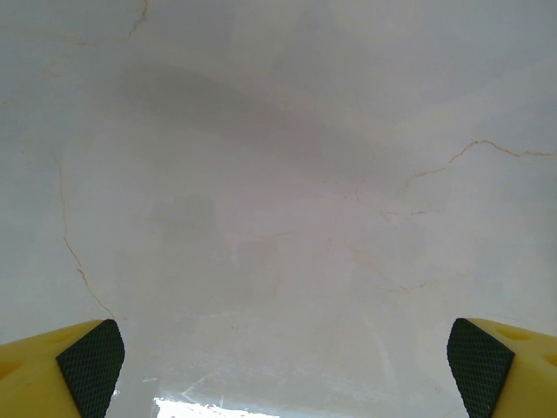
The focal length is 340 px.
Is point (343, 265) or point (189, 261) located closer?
point (189, 261)

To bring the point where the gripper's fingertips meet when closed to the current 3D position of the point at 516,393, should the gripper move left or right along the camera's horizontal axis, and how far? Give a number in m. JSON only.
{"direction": "right", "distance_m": 0.046}

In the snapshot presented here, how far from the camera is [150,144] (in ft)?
0.581

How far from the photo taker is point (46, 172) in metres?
0.165

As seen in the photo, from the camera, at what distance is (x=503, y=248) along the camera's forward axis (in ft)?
0.772

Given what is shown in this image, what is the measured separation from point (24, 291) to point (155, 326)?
6.3 centimetres

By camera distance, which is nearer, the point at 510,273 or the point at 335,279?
the point at 335,279

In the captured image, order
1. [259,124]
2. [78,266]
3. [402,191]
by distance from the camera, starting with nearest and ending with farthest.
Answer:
[78,266] → [259,124] → [402,191]

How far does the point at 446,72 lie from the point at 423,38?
0.027 meters

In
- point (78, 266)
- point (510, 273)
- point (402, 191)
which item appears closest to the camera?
point (78, 266)

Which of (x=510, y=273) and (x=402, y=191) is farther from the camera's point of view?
(x=510, y=273)

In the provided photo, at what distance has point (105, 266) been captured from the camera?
17.1cm

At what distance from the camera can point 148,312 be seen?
17.6 cm

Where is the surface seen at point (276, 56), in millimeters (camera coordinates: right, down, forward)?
(-2, -87, 194)

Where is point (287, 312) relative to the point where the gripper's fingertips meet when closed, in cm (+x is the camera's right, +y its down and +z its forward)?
(0.3, 2.4, 10.2)

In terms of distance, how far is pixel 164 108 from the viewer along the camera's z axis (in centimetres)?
17.9

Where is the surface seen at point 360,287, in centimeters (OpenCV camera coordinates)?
(4.9, 4.8, 20.7)

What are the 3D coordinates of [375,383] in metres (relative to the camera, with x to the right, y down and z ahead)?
(0.060, 0.108, 0.209)

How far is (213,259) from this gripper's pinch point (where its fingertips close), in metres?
0.099

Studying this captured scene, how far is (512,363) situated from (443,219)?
0.167m

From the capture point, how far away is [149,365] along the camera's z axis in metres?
0.176

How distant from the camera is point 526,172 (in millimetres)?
241

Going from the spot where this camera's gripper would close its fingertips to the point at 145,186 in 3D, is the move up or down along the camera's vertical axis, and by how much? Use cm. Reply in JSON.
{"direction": "up", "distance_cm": 4.6}

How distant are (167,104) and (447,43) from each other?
18.4 cm

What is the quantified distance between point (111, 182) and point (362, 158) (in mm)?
141

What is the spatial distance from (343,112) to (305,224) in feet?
0.232

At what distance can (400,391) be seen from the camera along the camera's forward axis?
0.702 feet
